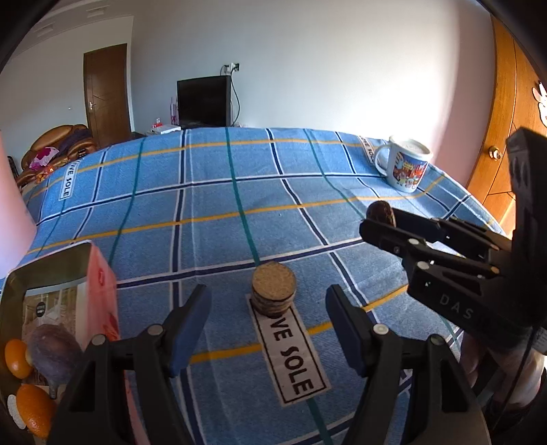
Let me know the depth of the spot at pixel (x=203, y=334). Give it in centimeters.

It's about 13.6 cm away.

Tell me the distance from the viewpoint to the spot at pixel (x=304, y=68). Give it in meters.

The camera is 0.957 m from the spot at pixel (x=304, y=68).

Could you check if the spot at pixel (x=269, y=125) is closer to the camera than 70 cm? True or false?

false

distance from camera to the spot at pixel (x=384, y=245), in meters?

Roughly 0.125 m.

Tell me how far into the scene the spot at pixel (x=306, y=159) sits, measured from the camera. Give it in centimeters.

The camera is 35.1 cm from the spot at pixel (x=306, y=159).

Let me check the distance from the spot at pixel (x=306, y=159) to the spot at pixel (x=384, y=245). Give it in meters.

Estimated: 0.266 m.

